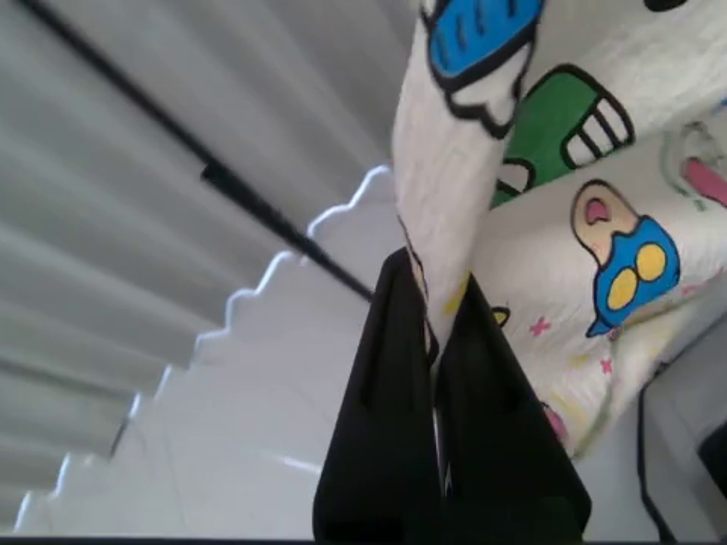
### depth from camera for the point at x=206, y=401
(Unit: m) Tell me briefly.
It's about 1.50m away.

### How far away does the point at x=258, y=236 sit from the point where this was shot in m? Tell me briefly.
Somewhere near 1.49m.

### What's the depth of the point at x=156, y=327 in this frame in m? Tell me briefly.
1.50m.

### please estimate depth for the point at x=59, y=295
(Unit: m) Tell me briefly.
It's roughly 1.30m from the lens.

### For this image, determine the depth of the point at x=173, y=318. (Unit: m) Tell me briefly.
Around 1.51m.

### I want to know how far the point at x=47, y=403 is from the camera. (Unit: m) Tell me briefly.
It's 1.46m away.

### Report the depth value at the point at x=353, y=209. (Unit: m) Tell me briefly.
Around 1.56m.

